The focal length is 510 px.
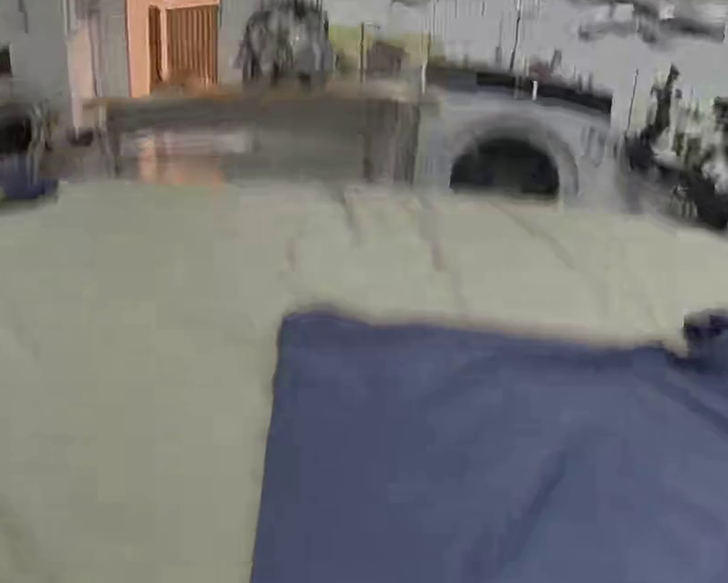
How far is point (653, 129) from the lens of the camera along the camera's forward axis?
19.543 feet

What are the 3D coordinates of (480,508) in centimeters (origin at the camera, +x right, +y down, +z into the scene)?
(7.4, 12.9, 29.2)

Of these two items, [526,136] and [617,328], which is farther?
[526,136]

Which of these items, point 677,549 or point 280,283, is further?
point 280,283

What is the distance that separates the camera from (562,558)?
262 millimetres

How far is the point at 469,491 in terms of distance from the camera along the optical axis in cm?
30.3

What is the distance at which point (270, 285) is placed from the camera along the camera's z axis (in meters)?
0.529

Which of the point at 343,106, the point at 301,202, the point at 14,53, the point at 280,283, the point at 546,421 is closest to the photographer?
the point at 546,421

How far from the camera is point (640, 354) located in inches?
18.69

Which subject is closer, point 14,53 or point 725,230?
point 725,230

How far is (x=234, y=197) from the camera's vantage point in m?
0.832

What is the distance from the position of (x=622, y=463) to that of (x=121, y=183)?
0.936 meters

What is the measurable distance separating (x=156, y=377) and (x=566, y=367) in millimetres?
351

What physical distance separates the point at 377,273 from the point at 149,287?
0.794 ft

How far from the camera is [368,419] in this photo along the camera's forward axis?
352mm

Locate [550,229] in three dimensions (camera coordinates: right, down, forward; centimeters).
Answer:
(30.1, -11.3, 82.1)

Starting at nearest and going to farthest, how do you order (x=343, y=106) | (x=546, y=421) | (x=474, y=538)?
(x=474, y=538), (x=546, y=421), (x=343, y=106)

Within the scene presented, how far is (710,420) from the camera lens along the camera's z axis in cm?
40.4

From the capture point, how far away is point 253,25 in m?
1.356

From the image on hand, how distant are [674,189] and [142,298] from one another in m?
6.173

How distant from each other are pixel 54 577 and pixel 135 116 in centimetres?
130.4

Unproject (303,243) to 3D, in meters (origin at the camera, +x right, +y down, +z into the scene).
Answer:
(-0.074, -0.062, 0.647)

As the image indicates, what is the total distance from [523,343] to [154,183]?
29.60 inches
